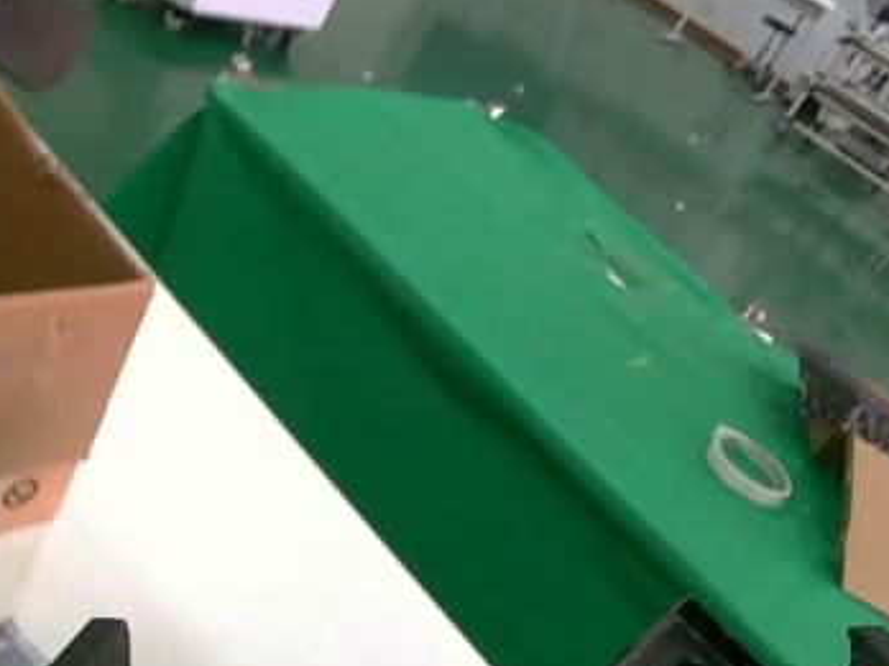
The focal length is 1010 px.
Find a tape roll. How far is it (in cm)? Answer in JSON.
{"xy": [770, 493], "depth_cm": 97.2}
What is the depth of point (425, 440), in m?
0.975
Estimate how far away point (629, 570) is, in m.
0.848
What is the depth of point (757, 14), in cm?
714.8
